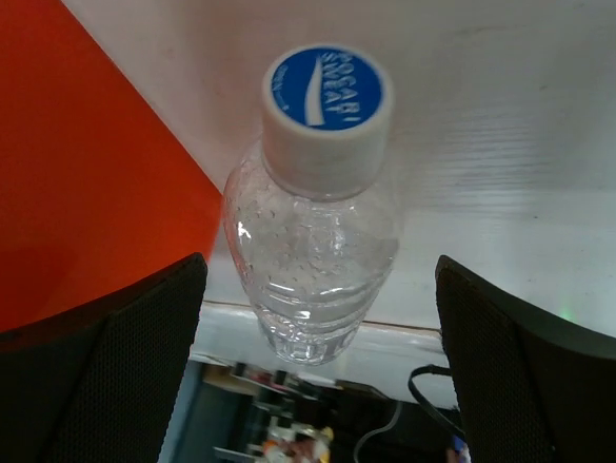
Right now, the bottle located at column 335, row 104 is 6.9 cm from the gripper tips.
